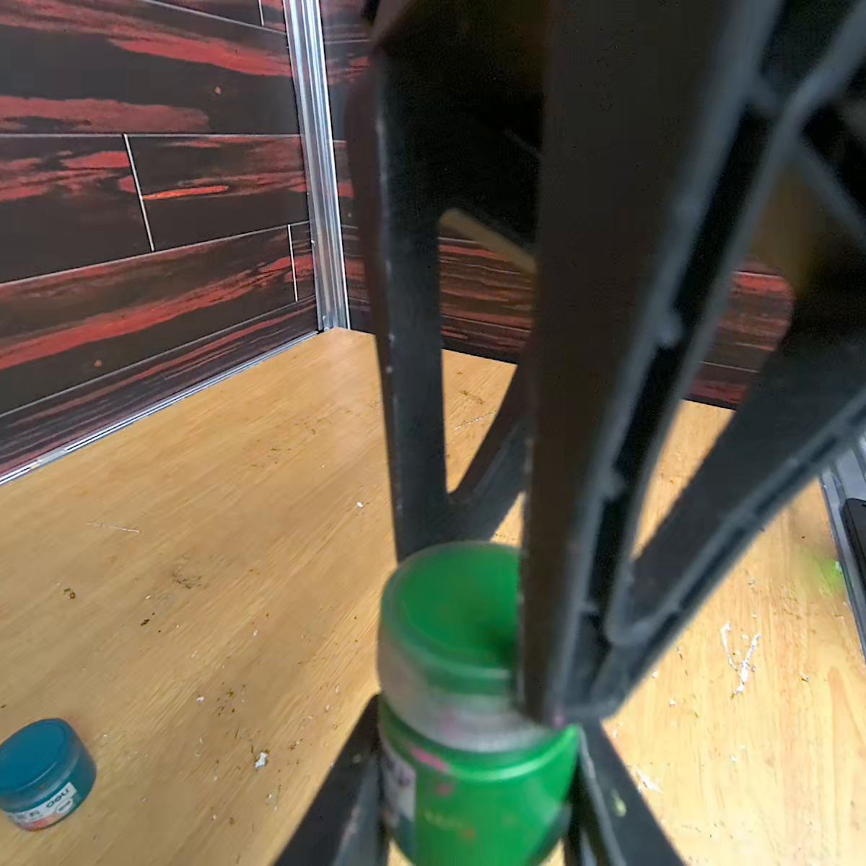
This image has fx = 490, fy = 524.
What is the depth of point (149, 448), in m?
0.49
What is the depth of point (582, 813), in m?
0.08
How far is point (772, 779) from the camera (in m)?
0.26
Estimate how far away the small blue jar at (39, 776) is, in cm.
22.2
